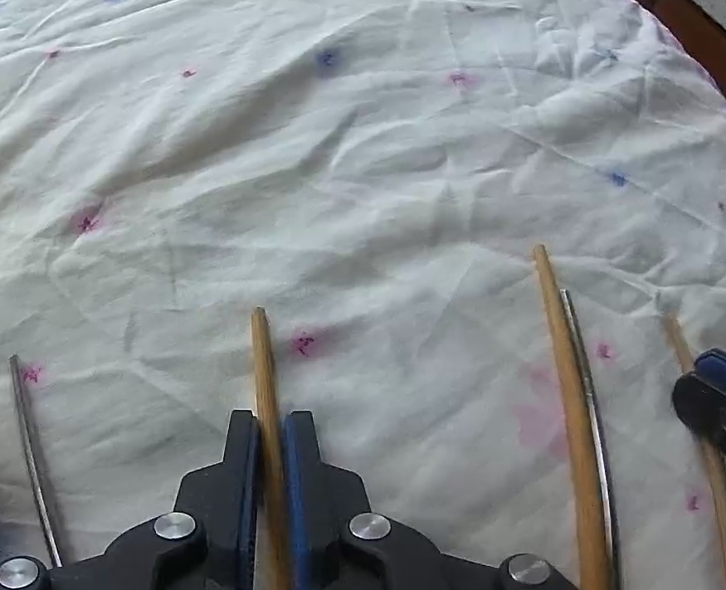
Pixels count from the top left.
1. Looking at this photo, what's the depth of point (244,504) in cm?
8 cm
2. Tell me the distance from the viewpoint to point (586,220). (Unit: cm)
16 cm
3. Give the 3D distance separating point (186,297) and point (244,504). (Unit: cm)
6 cm
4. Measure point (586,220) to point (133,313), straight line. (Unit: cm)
14 cm
